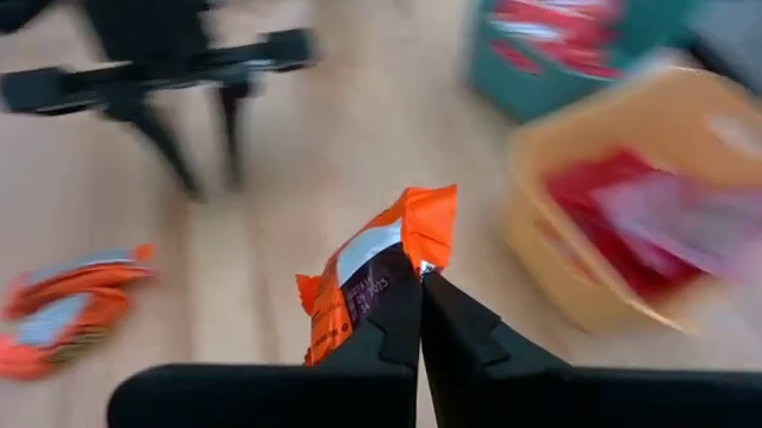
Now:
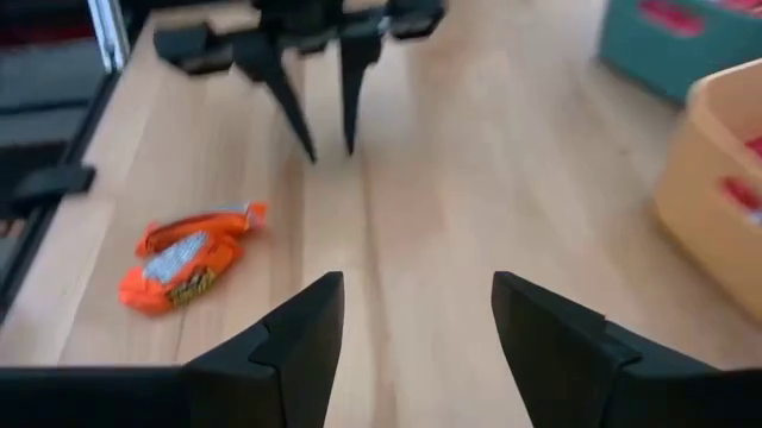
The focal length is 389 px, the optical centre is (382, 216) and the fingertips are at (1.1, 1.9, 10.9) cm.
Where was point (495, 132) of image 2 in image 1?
[375, 153]
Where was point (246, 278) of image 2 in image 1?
[136, 328]
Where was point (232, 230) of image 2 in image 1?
[115, 281]
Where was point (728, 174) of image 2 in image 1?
[537, 216]
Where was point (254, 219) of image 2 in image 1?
[139, 264]
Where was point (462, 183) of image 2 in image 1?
[345, 204]
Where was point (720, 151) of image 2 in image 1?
[530, 201]
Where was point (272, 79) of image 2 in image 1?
[143, 123]
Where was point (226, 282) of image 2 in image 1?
[115, 335]
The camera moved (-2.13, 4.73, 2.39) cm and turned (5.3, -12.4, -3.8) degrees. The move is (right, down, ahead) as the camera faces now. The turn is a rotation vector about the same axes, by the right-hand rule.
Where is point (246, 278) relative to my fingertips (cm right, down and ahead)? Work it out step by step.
Match in image 1: (136, 328)
Lens distortion: small
Corrected for the turn = (136, 328) rotated by (-5.3, 12.4, 3.8) degrees = (229, 341)
Disparity in y = 341 - 278 = 63 px
Pixels from centre = 341 - 216 = 125 px
Depth = (focal length * move down - pixels from centre * move ahead) / disparity = (389 * 4.73 - 125 * 2.39) / 63 = (1839.97 - 298.75) / 63 = 1541.22 / 63 = 24.5 cm
Right of the camera = (x - centre x) * depth / focal length = (246 - 382) * 24.5 / 389 = -8.6 cm
Down from the camera = (y - centre y) * depth / focal length = (278 - 216) * 24.5 / 389 = 3.9 cm
Offset = (right, down, depth) - fingertips = (-8.6, 3.9, 24.5) - (1.1, 1.9, 10.9) = (-9.7, 2.0, 13.6) cm
Between the fingers? no
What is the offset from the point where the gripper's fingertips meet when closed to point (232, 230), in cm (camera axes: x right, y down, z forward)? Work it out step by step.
Match in image 1: (115, 281)
Lens distortion: small
Corrected for the turn = (115, 281) rotated by (-5.3, 12.4, 3.8) degrees = (217, 296)
Disparity in y = 296 - 230 = 66 px
Pixels from centre = 296 - 216 = 80 px
Depth = (focal length * move down - pixels from centre * move ahead) / disparity = (389 * 4.73 - 80 * 2.39) / 66 = (1839.97 - 191.2) / 66 = 1648.77 / 66 = 25.0 cm
Right of the camera = (x - centre x) * depth / focal length = (232 - 382) * 25.0 / 389 = -9.6 cm
Down from the camera = (y - centre y) * depth / focal length = (230 - 216) * 25.0 / 389 = 0.9 cm
Offset = (right, down, depth) - fingertips = (-9.6, 0.9, 25.0) - (1.1, 1.9, 10.9) = (-10.7, -1.0, 14.1) cm
Between the fingers? no
